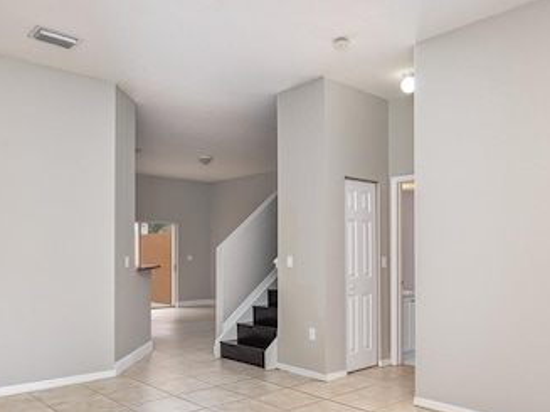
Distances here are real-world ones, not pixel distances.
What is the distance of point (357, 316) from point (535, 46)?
3.00 m

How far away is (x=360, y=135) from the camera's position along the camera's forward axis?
5.37 meters

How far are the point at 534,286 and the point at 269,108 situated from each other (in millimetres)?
3797

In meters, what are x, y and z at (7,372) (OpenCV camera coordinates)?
(-2.44, 1.52, 4.12)

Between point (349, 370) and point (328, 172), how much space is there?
2.13 meters

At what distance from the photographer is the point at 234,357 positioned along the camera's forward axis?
563cm

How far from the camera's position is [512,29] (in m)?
3.66

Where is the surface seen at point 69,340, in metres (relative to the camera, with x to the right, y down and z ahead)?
(-2.04, 1.35, 4.53)

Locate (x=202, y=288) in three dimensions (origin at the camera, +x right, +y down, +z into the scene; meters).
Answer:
(-1.83, 2.10, 11.66)

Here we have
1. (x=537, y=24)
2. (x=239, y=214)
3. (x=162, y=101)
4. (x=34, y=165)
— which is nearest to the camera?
(x=537, y=24)

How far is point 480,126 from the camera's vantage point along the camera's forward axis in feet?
12.3

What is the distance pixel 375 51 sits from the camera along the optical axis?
4.39 meters

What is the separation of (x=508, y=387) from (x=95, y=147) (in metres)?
4.34

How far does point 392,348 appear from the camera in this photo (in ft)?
17.9

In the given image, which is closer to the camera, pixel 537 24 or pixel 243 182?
pixel 537 24

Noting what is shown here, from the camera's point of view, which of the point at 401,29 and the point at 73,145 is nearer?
the point at 401,29

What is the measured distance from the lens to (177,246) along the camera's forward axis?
1129 centimetres

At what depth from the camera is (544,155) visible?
3413mm

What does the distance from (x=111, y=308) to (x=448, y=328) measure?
330 centimetres

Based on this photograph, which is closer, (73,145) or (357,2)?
(357,2)

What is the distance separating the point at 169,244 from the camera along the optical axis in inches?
490

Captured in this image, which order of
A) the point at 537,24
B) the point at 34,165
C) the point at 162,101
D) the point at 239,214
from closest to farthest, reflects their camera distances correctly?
the point at 537,24
the point at 34,165
the point at 162,101
the point at 239,214

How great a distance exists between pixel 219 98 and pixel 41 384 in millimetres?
3614
